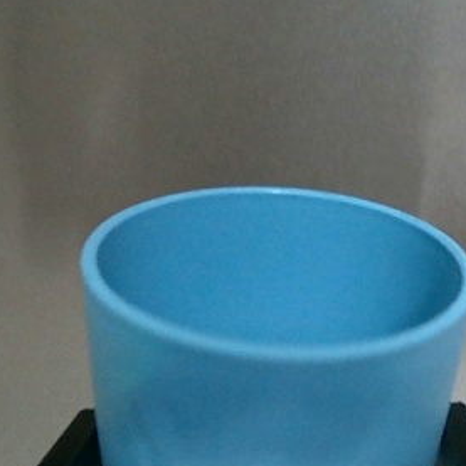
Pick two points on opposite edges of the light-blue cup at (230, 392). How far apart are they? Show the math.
Physical size ≈ 6.8 cm
Edge pixels: (95, 392), (450, 392)
Apparent size = 450 - 95 = 355 px
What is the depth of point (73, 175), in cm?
18.2
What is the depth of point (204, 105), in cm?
17.8
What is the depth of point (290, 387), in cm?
10.1
